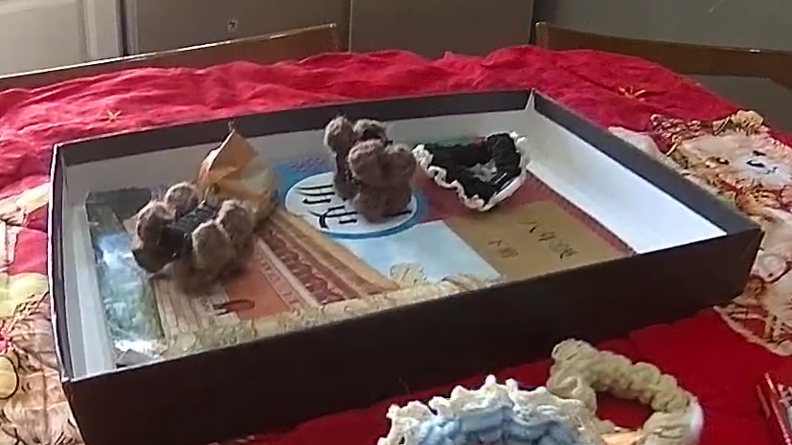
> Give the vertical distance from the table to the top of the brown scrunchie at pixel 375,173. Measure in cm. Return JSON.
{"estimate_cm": 4.4}
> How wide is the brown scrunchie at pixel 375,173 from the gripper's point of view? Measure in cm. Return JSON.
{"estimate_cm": 6.1}
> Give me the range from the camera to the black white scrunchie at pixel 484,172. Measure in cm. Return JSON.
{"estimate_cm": 39.7}
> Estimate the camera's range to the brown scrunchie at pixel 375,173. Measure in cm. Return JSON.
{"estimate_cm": 35.3}
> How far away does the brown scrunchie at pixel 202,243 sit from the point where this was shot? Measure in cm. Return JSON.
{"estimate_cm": 28.9}
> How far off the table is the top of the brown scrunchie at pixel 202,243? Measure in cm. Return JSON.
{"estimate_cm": 3.6}
